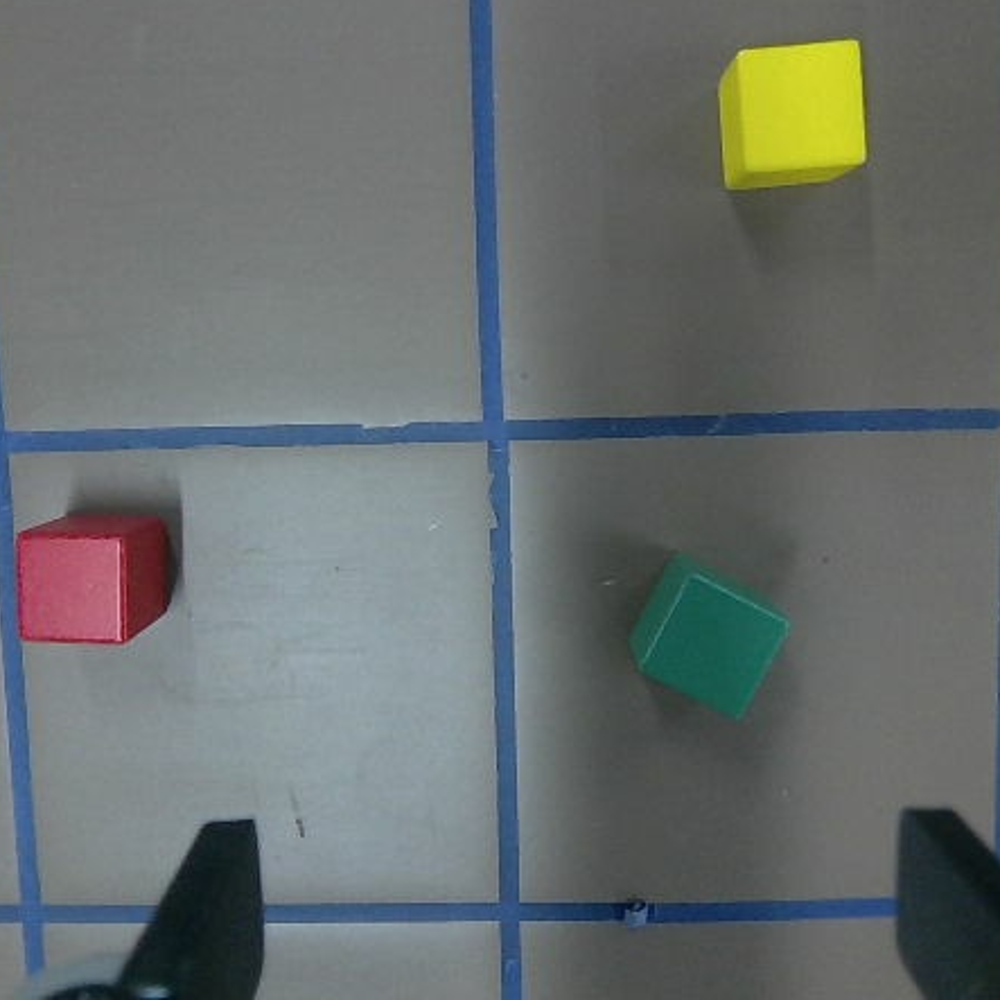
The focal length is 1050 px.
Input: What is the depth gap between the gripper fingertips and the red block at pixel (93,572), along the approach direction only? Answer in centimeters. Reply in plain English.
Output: Ignoring sideways offset, the red block at pixel (93,572) is ahead of the fingertips along the approach axis by 29.4 cm.
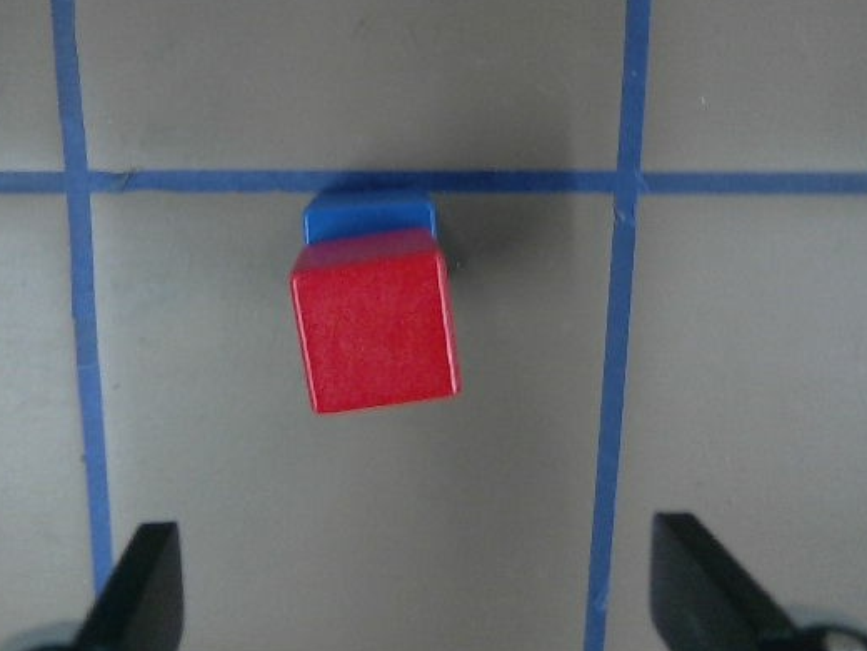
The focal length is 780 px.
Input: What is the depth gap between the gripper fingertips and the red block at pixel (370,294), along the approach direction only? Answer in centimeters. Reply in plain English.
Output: Ignoring sideways offset, the red block at pixel (370,294) is ahead of the fingertips along the approach axis by 9.5 cm.
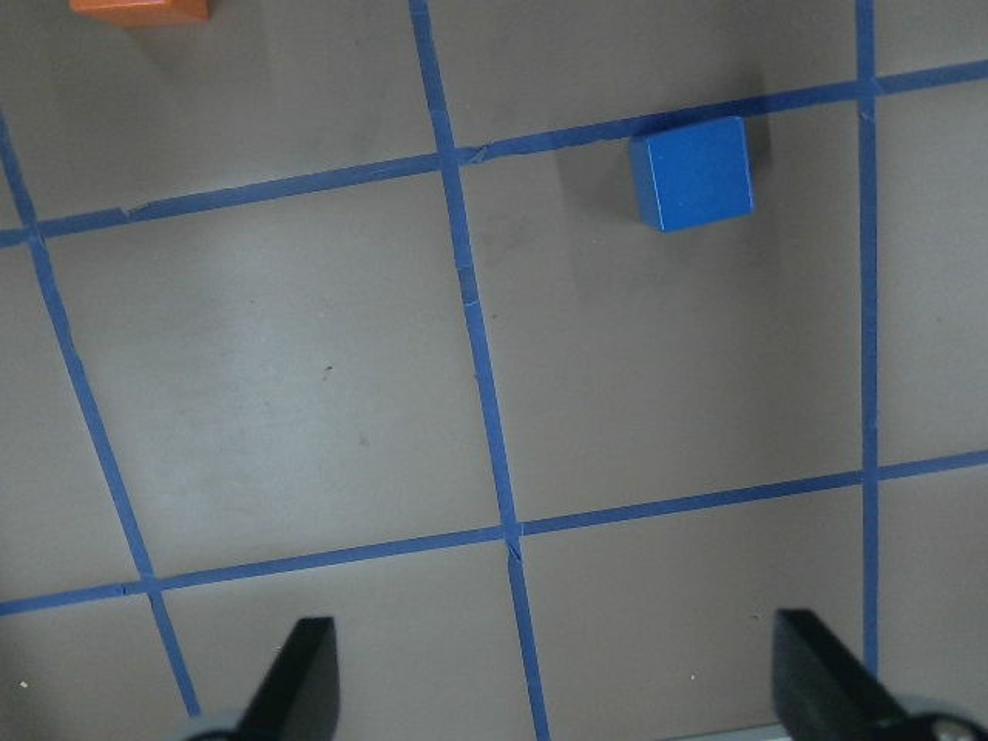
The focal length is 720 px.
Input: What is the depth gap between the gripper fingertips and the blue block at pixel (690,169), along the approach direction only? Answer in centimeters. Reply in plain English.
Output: Ignoring sideways offset, the blue block at pixel (690,169) is ahead of the fingertips along the approach axis by 22.2 cm.
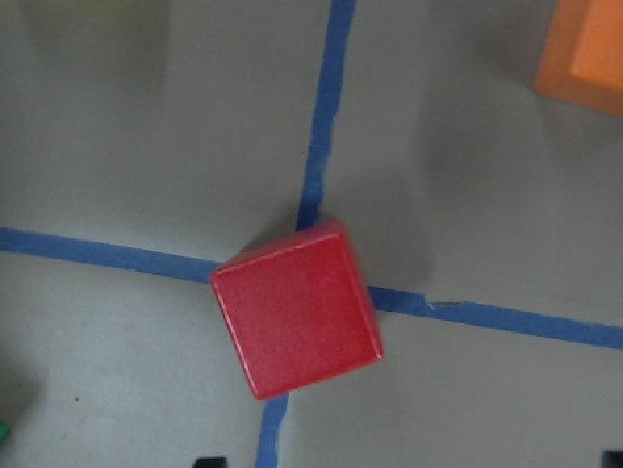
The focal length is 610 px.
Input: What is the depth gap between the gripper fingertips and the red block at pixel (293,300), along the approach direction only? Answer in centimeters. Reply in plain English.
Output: Ignoring sideways offset, the red block at pixel (293,300) is ahead of the fingertips along the approach axis by 5.5 cm.
